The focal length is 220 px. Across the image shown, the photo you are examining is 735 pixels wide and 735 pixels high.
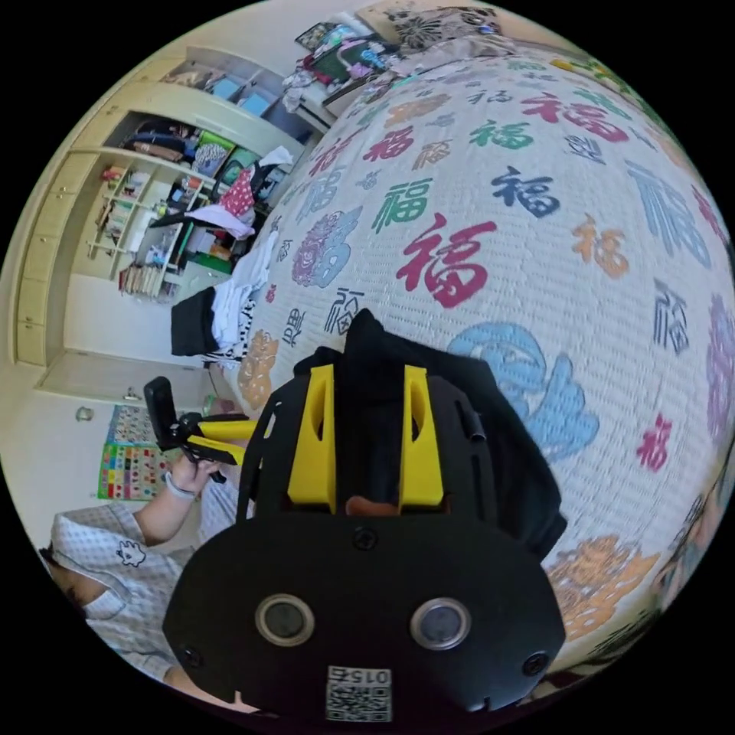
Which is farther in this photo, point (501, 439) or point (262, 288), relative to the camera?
point (262, 288)

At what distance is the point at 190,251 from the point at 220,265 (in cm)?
36.2

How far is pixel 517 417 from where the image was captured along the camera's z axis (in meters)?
0.135

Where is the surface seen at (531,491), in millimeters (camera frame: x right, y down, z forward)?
(121, 88, 118)

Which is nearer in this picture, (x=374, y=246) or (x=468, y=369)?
(x=468, y=369)

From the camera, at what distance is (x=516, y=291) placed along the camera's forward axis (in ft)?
0.463

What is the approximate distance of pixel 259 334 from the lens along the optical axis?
1.461 feet

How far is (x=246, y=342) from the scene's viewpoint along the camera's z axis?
0.485 m

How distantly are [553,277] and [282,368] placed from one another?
0.389 meters

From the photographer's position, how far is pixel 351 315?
265mm

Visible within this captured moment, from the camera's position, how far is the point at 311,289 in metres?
0.337

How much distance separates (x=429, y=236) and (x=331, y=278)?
6.40 inches

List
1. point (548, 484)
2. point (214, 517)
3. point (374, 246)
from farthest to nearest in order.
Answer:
point (214, 517) > point (374, 246) > point (548, 484)

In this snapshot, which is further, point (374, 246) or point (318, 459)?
point (374, 246)

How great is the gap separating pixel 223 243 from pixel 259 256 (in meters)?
2.054

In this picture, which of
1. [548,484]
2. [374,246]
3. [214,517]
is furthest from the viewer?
[214,517]

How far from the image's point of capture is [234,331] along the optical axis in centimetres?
44.9

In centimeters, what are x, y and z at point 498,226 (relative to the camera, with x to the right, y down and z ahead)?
(12.1, -13.7, 15.2)

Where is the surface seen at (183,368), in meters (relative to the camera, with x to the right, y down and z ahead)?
(-2.432, -0.066, 2.204)

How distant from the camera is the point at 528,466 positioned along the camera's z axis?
4.92 inches

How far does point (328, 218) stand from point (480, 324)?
35.1 cm

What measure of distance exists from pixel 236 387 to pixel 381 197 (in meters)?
0.499

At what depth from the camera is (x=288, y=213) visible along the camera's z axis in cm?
46.8
